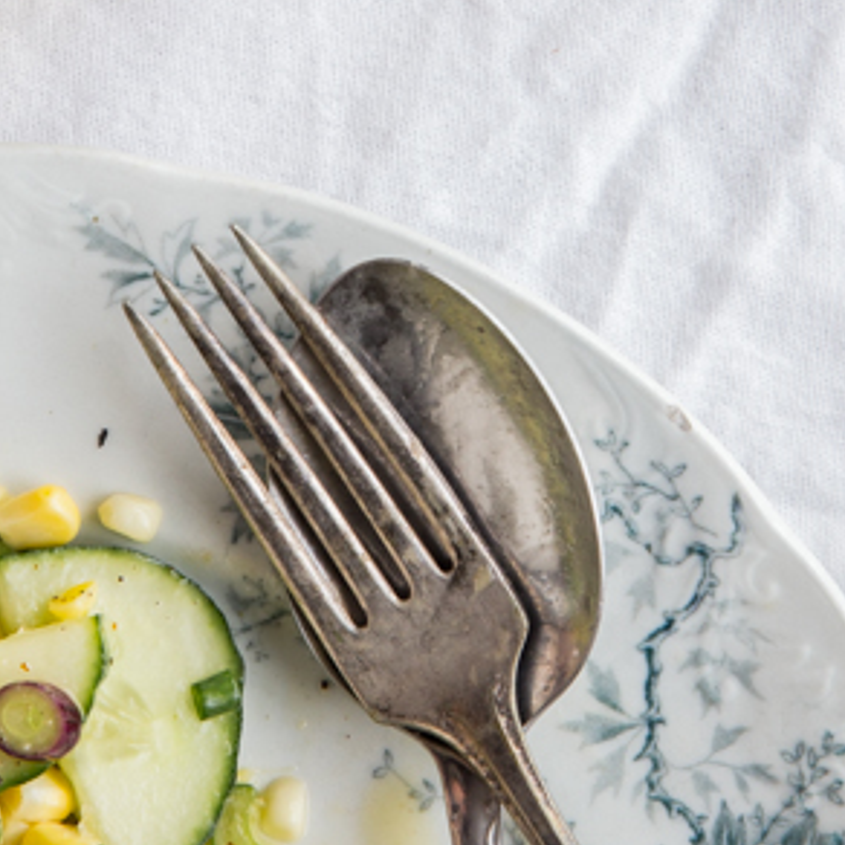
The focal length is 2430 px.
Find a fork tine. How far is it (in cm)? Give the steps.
Pixel: (380, 423)
Endpoints: (238, 227), (499, 577)
Size in the image = √((499 - 238)² + (577 - 227)²) = 437 px
Actual size ≈ 5.5 cm
Distance from the camera = focal length × actual size / size in the image = 2430 × 5.5 / 437 = 30.6 cm
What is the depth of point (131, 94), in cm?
32.8
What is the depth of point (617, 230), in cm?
33.4
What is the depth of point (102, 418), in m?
0.310
